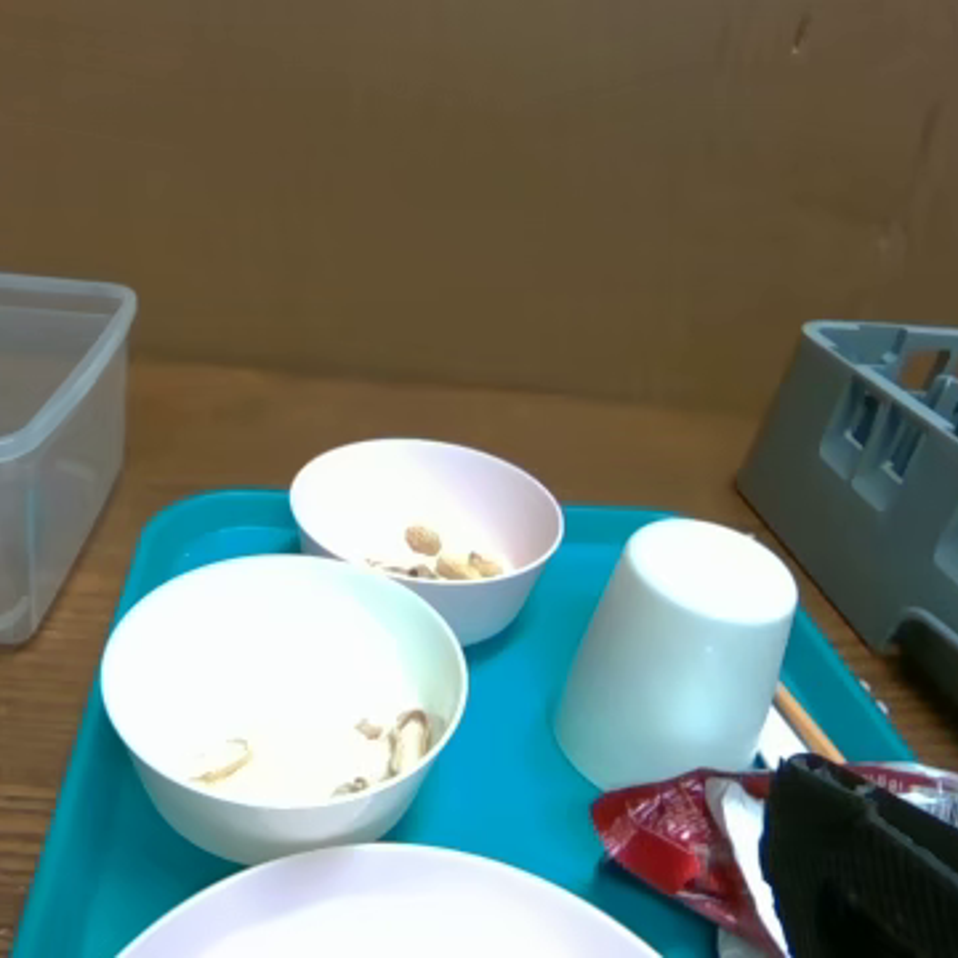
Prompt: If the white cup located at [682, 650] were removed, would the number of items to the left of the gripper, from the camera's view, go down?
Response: no

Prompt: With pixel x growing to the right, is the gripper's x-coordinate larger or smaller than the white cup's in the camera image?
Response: smaller

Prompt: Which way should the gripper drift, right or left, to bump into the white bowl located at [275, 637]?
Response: left

